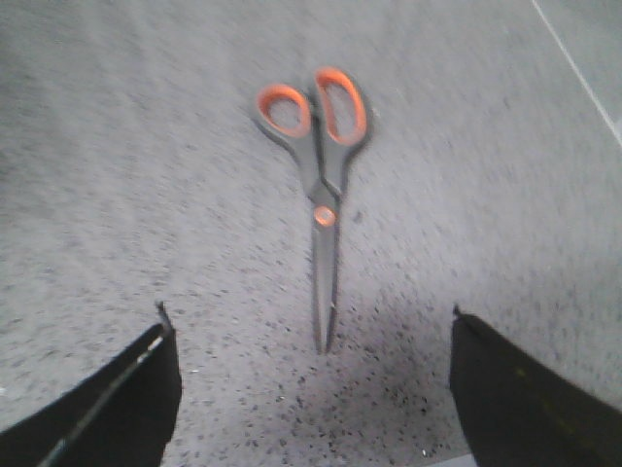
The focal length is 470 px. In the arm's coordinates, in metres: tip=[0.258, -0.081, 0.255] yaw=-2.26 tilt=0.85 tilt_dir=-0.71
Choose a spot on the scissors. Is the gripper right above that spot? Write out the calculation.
Scissors: pixel (318, 184)
Going straight down, the gripper lands at: (310, 418)
Offset right in the picture: about 0.007 m
Offset up in the picture: about 0.136 m
Picture right, in the arm's axes = (cos(yaw), sin(yaw)) = (cos(-2.26), sin(-2.26)) = (-0.636, -0.772)
Picture up, in the arm's axes = (-sin(yaw), cos(yaw)) = (0.772, -0.636)
Move = offset right * picture right + offset up * picture up = 0.007 * (-0.636, -0.772) + 0.136 * (0.772, -0.636) = (0.101, -0.092) m
Goal = tip + move = (0.258, -0.081) + (0.101, -0.092) = (0.359, -0.173) m
Distance to move = sqrt(0.101^2 + (-0.092)^2) = 0.137 m
Lined up (within 0.02 m)? 0.137 >= 0.02, so no
